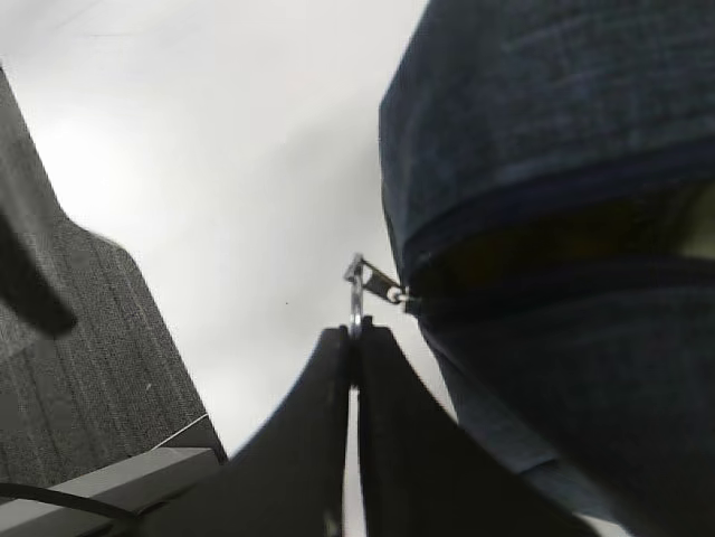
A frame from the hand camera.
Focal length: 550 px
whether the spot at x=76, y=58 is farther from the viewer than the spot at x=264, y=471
yes
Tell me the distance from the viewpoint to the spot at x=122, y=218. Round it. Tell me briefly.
Roughly 33 cm from the viewpoint.
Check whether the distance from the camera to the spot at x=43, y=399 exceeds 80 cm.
yes
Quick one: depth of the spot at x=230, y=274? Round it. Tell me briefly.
The camera is 30 cm from the spot at x=230, y=274.
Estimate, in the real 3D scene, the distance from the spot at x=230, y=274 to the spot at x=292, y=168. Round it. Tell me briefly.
Estimated: 7 cm.
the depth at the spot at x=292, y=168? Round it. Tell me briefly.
Its depth is about 32 cm.
